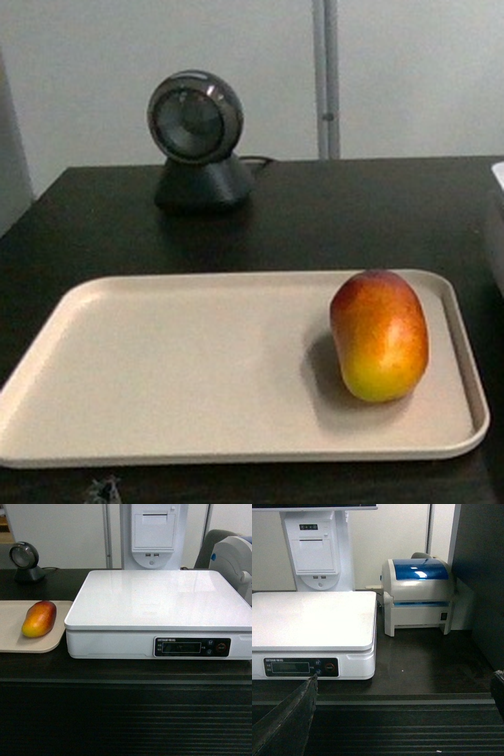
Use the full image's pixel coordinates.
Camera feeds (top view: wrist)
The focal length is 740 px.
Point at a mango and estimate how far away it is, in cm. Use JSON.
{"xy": [380, 337], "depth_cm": 43.8}
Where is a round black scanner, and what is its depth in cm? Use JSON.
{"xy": [199, 141], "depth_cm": 71.9}
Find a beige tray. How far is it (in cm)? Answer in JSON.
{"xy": [169, 382], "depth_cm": 48.5}
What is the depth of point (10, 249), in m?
0.678
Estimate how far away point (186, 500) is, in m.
0.398
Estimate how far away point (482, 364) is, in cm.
49.6
